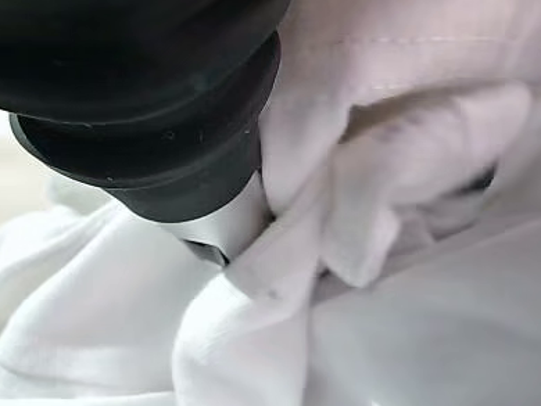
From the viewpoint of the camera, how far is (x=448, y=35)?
0.072 m

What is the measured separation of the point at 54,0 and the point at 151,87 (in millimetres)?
13

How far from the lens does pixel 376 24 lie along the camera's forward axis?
0.225 feet

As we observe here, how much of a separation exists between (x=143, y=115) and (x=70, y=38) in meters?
0.012

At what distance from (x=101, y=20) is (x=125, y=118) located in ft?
0.041

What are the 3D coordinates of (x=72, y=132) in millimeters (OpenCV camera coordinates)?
(-28, -10, 65)

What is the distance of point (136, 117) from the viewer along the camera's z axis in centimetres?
6.0

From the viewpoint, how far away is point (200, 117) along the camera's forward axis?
0.063 m

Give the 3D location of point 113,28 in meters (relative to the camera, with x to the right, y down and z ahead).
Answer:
(-0.018, -0.021, 0.054)

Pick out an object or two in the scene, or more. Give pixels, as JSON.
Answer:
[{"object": "white shirt", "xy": [507, 273]}]

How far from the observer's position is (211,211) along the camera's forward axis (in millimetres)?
75

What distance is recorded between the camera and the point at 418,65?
73mm

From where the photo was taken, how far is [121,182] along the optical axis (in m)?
0.064

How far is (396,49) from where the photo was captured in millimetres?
71
